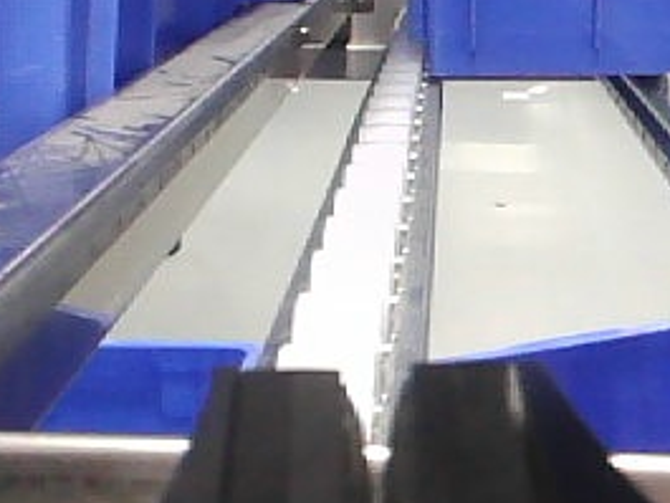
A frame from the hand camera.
Along the viewing direction, how far away is the spot at pixel (13,102)? -> 45.6 cm
Pick the farther one: the spot at pixel (524,446) or the spot at pixel (221,127). -> the spot at pixel (221,127)
Figure out whether the spot at pixel (21,160) or the spot at pixel (418,74) is nearer the camera. -> the spot at pixel (21,160)
Depth of the spot at pixel (130,211) from the viewer? -> 38.2 cm
6.6 cm: is the spot at pixel (436,491) farther than that from the camera? Yes or no? -> yes
How much is the distance from the spot at pixel (418,74) to the spot at pixel (130,211)? -> 34.4 cm
Estimate, in the real 3D scene, the distance from the spot at pixel (524,446) to the spot at pixel (436,491). -> 0.9 cm
